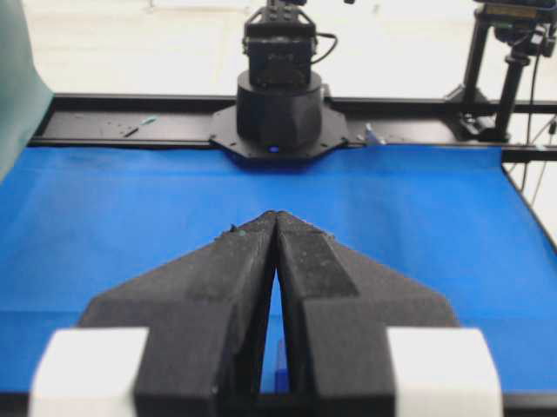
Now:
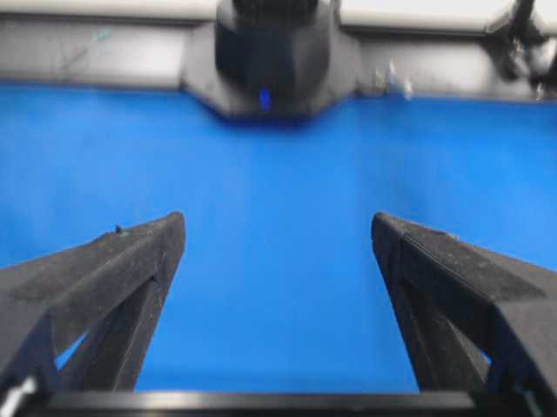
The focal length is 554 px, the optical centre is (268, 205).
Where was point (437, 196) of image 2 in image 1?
[406, 209]
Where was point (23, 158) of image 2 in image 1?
[95, 192]
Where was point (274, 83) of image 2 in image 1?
[281, 139]
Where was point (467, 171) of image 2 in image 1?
[429, 194]
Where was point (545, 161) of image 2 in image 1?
[489, 187]
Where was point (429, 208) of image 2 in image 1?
[401, 216]
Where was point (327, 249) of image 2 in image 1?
hidden
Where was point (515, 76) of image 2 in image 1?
[466, 136]
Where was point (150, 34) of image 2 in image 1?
[184, 117]
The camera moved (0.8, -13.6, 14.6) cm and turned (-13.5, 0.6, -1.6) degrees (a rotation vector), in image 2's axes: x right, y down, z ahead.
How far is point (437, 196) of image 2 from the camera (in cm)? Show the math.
In image 1: (406, 209)
Lens distortion: small
Corrected for the turn = (406, 209) rotated by (13.5, -0.6, 1.6) degrees = (405, 80)
Shift in y = 80 - 196 = -116 px
Pixels from centre = 80 - 205 = -125 px
Depth = (focal length × move down - pixels from centre × move ahead) / shift = (554 × (-13.6) - (-125) × 14.6) / (-116) = (-7534.4 - (-1825)) / (-116) = -5709.4 / (-116) = 49.2 cm
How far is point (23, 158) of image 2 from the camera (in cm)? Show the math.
In image 1: (95, 192)
Lens distortion: small
Corrected for the turn = (95, 192) rotated by (13.5, -0.6, 1.6) degrees = (85, 53)
Shift in y = 53 - 158 = -105 px
Pixels from centre = 53 - 205 = -152 px
Depth = (focal length × move down - pixels from centre × move ahead) / shift = (554 × (-13.6) - (-152) × 14.6) / (-105) = (-7534.4 - (-2219.2)) / (-105) = -5315.2 / (-105) = 50.6 cm
